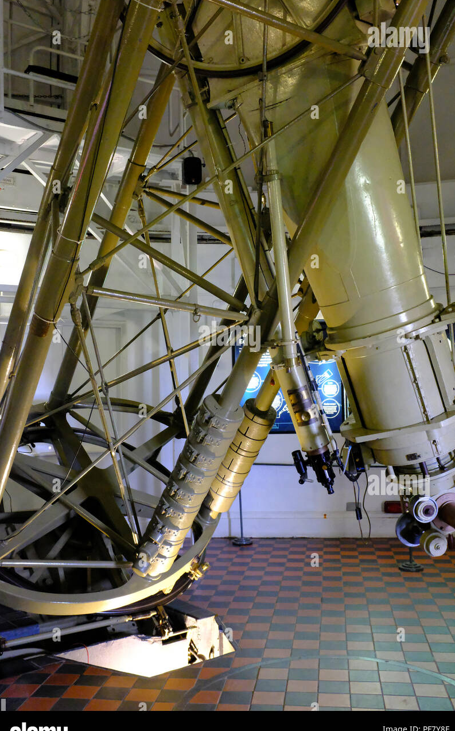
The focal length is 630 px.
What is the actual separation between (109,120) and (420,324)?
2.01 meters

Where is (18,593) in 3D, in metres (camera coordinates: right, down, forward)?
(-1.31, 1.42, 3.95)

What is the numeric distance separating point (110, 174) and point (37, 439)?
3.96 m

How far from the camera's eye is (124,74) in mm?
3229

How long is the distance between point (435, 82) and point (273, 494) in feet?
21.0

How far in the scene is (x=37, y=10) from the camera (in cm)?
895

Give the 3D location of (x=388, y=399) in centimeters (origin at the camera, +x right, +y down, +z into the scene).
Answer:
(91, 19, 357)

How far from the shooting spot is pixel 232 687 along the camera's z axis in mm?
4488

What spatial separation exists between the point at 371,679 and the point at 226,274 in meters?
6.24

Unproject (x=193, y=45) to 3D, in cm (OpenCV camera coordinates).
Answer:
(-21, -201, 396)

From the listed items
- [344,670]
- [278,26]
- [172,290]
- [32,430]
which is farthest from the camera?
[172,290]

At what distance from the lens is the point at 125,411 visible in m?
5.67

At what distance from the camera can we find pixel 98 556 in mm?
5212

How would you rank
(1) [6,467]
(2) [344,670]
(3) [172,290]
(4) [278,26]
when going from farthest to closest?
(3) [172,290] > (2) [344,670] > (1) [6,467] > (4) [278,26]

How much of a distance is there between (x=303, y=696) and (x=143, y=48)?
13.5ft

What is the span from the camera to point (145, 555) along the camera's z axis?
13.8ft

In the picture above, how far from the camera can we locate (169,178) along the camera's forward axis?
8291mm

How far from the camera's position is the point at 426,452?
11.7 feet

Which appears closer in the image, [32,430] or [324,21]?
[324,21]

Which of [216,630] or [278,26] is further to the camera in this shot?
[216,630]

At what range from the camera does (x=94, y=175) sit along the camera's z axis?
11.0ft

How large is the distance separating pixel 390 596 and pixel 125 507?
11.8 feet

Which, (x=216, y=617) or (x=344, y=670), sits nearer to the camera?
(x=344, y=670)
